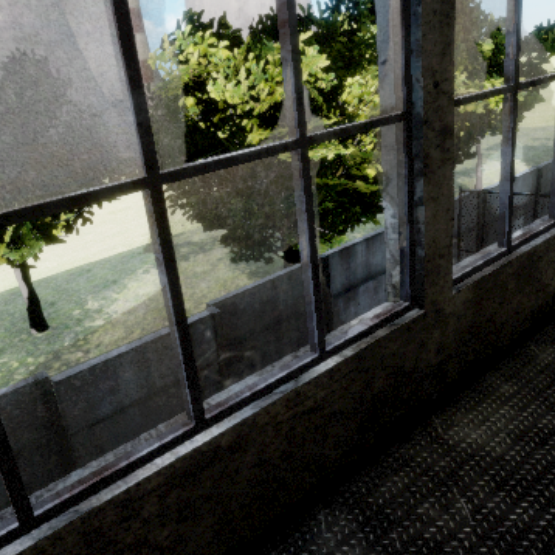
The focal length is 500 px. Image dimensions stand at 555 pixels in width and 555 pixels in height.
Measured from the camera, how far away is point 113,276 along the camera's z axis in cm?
2256

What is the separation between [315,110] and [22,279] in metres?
12.3

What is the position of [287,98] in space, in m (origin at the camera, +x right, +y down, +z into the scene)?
(0.03, -0.92, 2.62)

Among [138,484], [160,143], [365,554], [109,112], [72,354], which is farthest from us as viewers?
[109,112]

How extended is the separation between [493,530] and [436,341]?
126 cm

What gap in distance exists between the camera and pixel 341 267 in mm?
10613

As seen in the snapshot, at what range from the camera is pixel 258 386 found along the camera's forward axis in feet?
9.21

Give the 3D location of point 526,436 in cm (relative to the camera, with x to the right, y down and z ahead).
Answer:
(167, 110, 378)

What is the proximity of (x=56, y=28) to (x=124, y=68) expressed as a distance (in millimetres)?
73684

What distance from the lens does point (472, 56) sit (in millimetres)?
12787

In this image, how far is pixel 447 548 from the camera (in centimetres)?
295

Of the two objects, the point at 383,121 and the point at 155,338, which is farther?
the point at 155,338

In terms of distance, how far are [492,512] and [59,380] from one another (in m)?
5.38

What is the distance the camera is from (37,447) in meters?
6.66

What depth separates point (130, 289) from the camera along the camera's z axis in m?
20.7

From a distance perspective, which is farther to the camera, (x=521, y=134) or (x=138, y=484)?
(x=521, y=134)

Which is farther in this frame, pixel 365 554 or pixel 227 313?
pixel 227 313

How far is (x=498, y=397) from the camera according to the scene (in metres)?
4.23

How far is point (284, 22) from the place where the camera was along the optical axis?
247 centimetres

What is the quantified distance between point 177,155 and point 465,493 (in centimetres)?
1112

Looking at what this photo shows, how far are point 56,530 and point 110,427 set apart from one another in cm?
565

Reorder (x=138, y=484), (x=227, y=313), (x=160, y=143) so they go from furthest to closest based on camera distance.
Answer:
(x=160, y=143)
(x=227, y=313)
(x=138, y=484)

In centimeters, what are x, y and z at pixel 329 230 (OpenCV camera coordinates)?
(107, -106, 1153)
